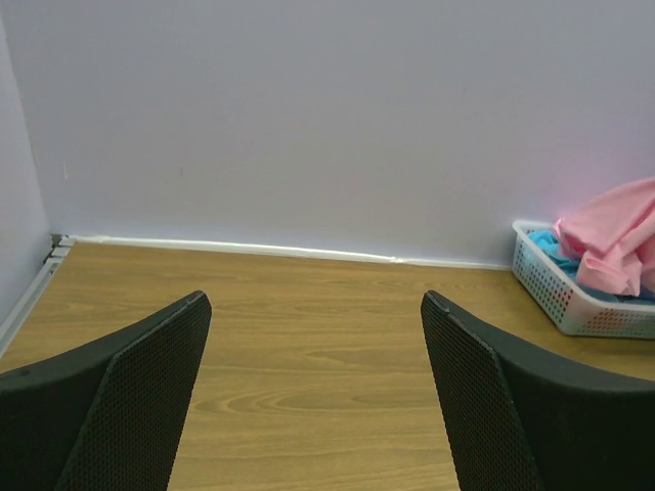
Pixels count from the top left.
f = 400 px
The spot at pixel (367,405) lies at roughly 19.6 inches from the camera.
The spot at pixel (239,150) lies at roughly 25.6 inches from the camera.
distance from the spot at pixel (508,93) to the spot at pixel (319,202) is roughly 14.4 inches
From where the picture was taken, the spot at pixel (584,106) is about 27.5 inches away.
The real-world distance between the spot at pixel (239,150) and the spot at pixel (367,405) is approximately 17.0 inches.
